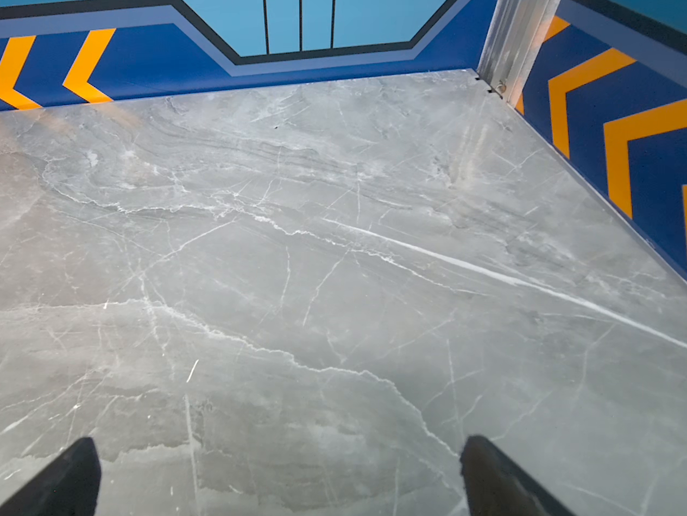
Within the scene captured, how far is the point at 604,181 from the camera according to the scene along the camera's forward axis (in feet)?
1.23

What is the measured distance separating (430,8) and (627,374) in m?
0.37

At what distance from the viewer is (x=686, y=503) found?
173mm

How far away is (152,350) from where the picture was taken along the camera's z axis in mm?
185

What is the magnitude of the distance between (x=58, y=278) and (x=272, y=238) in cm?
14.0

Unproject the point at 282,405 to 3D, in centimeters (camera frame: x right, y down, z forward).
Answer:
(-3.1, 6.7, 17.6)

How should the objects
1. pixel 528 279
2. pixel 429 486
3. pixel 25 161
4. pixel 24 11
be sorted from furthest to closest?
pixel 24 11, pixel 25 161, pixel 528 279, pixel 429 486

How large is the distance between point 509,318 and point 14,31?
50.4 cm

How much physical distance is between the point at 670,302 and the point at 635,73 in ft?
0.64

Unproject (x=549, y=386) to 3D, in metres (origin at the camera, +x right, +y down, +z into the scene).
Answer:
(0.096, 0.058, 0.198)

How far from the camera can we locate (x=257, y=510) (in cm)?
14.8

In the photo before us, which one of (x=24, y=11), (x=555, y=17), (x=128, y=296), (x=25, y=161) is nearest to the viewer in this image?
(x=128, y=296)

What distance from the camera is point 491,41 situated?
17.60 inches

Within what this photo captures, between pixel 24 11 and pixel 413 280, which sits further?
pixel 24 11

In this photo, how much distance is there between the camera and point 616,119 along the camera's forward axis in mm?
355

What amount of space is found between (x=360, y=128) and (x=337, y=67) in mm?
139

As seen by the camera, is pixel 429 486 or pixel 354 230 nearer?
pixel 429 486

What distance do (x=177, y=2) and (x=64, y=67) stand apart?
0.15 m

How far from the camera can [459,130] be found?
34.4 centimetres

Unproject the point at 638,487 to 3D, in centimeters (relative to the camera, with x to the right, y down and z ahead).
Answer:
(11.7, 8.7, 17.4)

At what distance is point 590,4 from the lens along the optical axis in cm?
36.5

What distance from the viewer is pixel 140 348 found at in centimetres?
18.5

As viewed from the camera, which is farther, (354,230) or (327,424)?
(354,230)
